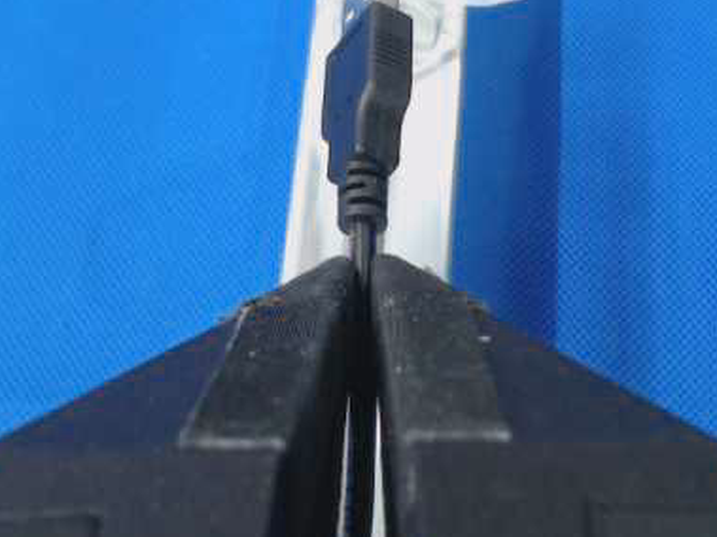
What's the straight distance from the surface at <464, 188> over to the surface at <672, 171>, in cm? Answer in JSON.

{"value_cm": 4.3}

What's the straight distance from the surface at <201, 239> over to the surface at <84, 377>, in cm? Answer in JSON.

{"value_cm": 3.5}

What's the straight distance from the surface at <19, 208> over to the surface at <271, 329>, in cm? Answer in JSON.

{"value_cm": 14.1}

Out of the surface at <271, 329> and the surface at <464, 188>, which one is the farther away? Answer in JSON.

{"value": "surface at <464, 188>"}

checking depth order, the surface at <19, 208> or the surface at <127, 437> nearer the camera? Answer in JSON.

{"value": "surface at <127, 437>"}

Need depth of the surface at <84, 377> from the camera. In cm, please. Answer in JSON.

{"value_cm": 22.9}

